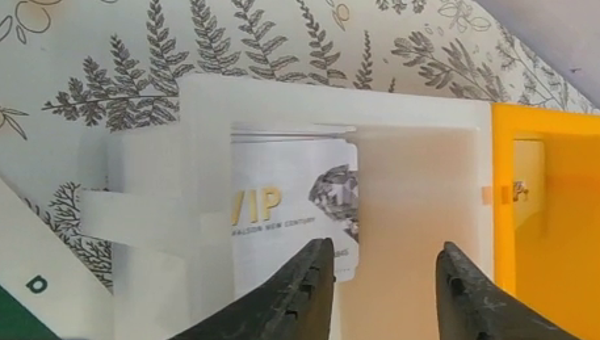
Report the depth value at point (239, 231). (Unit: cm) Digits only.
21.2
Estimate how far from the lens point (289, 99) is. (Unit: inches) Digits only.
5.9
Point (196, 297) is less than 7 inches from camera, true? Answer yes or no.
Yes
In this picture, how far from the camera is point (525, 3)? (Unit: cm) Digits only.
32.8
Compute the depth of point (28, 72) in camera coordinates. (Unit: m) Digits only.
0.186
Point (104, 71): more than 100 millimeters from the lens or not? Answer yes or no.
Yes
